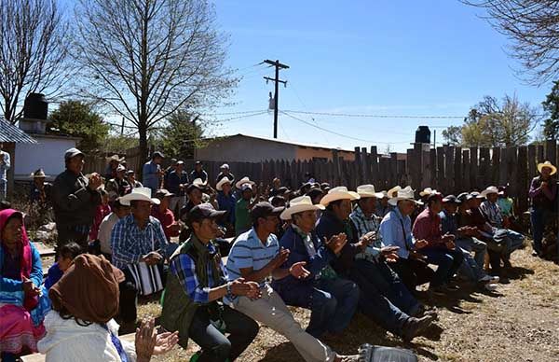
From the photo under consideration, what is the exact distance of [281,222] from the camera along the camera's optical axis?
8.47 meters

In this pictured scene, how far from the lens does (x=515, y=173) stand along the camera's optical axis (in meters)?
10.5

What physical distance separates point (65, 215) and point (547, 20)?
8.44 m

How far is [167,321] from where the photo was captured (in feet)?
12.4

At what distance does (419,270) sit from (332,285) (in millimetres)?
2124

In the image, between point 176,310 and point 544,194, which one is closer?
point 176,310

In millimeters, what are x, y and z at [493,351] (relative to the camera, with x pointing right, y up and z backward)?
(2233, -1776, -5176)

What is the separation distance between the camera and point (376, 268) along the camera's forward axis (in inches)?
223

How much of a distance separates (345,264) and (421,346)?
1.14 meters

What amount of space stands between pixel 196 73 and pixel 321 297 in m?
16.1

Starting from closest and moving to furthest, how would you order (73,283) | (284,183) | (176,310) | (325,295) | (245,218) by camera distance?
(73,283)
(176,310)
(325,295)
(245,218)
(284,183)

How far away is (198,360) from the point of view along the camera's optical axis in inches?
142

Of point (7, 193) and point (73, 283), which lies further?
point (7, 193)

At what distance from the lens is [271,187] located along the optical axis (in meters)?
16.1

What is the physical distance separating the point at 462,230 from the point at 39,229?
8.38 meters

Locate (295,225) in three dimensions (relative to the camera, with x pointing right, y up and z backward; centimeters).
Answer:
(16, -43, -480)

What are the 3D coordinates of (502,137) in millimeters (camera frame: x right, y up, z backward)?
(18221, 3538, -40469)

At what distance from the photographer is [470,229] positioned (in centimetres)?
762

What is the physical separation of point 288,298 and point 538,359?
2675 mm

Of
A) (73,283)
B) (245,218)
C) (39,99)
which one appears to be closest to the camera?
(73,283)

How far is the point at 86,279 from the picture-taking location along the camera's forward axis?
235cm

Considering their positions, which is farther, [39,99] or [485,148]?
[39,99]

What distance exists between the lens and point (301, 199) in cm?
489
